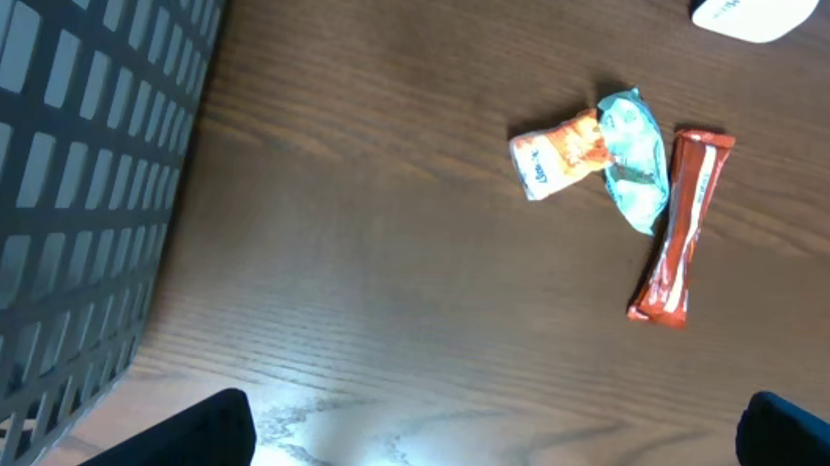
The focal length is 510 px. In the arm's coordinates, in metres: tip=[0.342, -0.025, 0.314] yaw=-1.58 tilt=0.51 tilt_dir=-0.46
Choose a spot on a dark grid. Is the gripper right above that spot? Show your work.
Dark grid: pixel (73, 249)
Spot straight below the gripper: (391, 281)
Gap right in the image ≈ -0.142 m
Gap up in the image ≈ 0.028 m
Image right, in the arm's axes = (cos(yaw), sin(yaw)) = (cos(-1.58), sin(-1.58)) = (-0.009, -1.000)
Image up, in the arm's axes = (-sin(yaw), cos(yaw)) = (1.000, -0.009)
Move = gap right · image right + gap up · image up = -0.142 · (-0.009, -1.000) + 0.028 · (1.000, -0.009) = (0.029, 0.142) m
New position = tip + move = (0.342, -0.025) + (0.029, 0.142) = (0.371, 0.117) m
Distance to move = √(0.029² + 0.142²) = 0.145 m
Lined up (within 0.02 m)? 0.145 ≥ 0.02, so no
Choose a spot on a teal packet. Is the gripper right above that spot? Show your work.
Teal packet: pixel (637, 170)
Spot straight below the gripper: (391, 281)
Gap right in the image ≈ 0.189 m
Gap up in the image ≈ 0.091 m
Image right, in the arm's axes = (cos(yaw), sin(yaw)) = (cos(-1.58), sin(-1.58)) = (-0.009, -1.000)
Image up, in the arm's axes = (-sin(yaw), cos(yaw)) = (1.000, -0.009)
Move = gap right · image right + gap up · image up = 0.189 · (-0.009, -1.000) + 0.091 · (1.000, -0.009) = (0.089, -0.190) m
New position = tip + move = (0.342, -0.025) + (0.089, -0.190) = (0.431, -0.215) m
Distance to move = √(0.089² + (-0.190)²) = 0.210 m
Lined up (within 0.02 m)? 0.210 ≥ 0.02, so no
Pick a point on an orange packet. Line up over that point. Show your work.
Orange packet: pixel (559, 153)
Spot straight below the gripper: (391, 281)
Gap right in the image ≈ 0.126 m
Gap up in the image ≈ 0.102 m
Image right, in the arm's axes = (cos(yaw), sin(yaw)) = (cos(-1.58), sin(-1.58)) = (-0.009, -1.000)
Image up, in the arm's axes = (-sin(yaw), cos(yaw)) = (1.000, -0.009)
Move = gap right · image right + gap up · image up = 0.126 · (-0.009, -1.000) + 0.102 · (1.000, -0.009) = (0.101, -0.127) m
New position = tip + move = (0.342, -0.025) + (0.101, -0.127) = (0.443, -0.152) m
Distance to move = √(0.101² + (-0.127)²) = 0.162 m
Lined up already (within 0.02 m)? 0.162 ≥ 0.02, so no
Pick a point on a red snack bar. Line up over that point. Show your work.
Red snack bar: pixel (703, 147)
Spot straight below the gripper: (391, 281)
Gap right in the image ≈ 0.264 m
Gap up in the image ≈ 0.117 m
Image right, in the arm's axes = (cos(yaw), sin(yaw)) = (cos(-1.58), sin(-1.58)) = (-0.009, -1.000)
Image up, in the arm's axes = (-sin(yaw), cos(yaw)) = (1.000, -0.009)
Move = gap right · image right + gap up · image up = 0.264 · (-0.009, -1.000) + 0.117 · (1.000, -0.009) = (0.115, -0.265) m
New position = tip + move = (0.342, -0.025) + (0.115, -0.265) = (0.457, -0.290) m
Distance to move = √(0.115² + (-0.265)²) = 0.289 m
Lined up already (within 0.02 m)? 0.289 ≥ 0.02, so no
